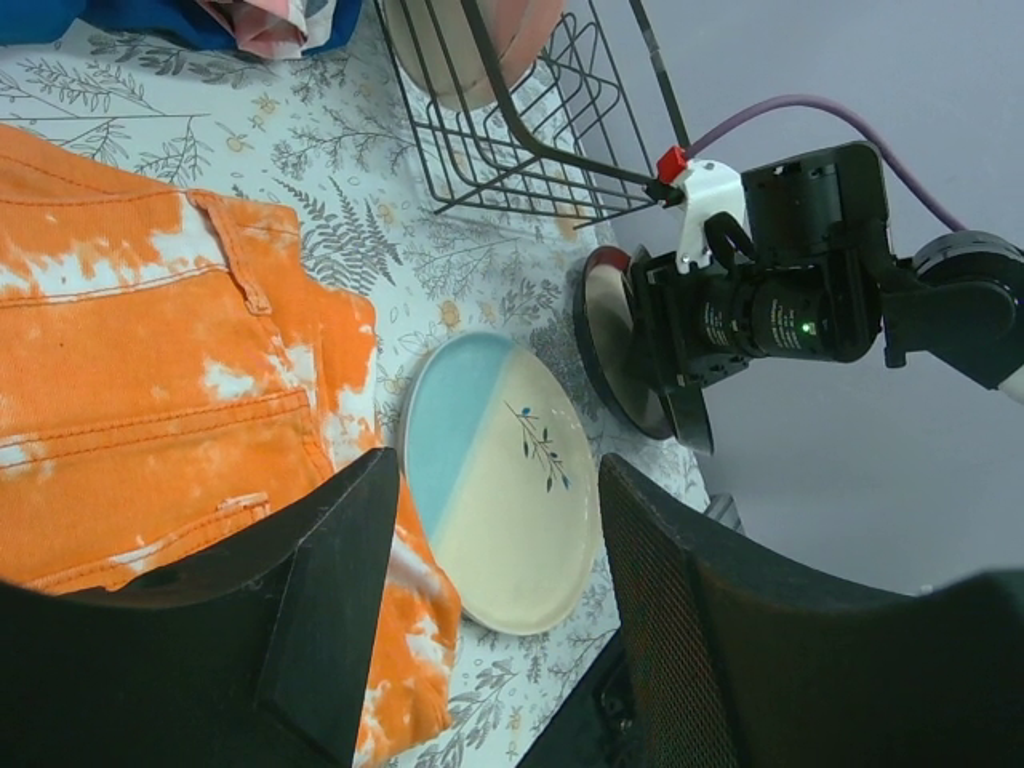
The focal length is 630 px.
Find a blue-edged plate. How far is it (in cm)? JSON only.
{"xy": [496, 448], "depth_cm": 43.6}
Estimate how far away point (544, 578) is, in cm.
44.0
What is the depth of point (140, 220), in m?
0.25
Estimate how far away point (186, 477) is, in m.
0.24
